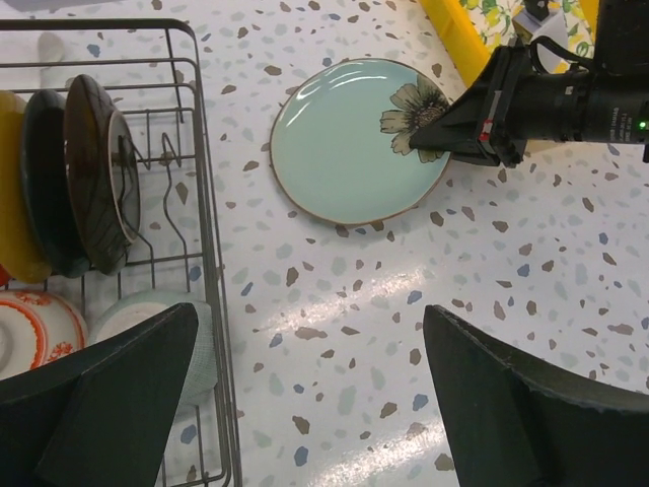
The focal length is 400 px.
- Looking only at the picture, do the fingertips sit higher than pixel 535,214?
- No.
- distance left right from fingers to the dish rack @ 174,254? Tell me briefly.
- 14.6 cm left, more or less.
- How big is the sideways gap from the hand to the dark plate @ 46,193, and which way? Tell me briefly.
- Roughly 18.7 cm left.
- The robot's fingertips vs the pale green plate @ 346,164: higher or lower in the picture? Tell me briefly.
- The robot's fingertips are lower in the picture.
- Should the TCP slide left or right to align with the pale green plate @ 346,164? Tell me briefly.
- right
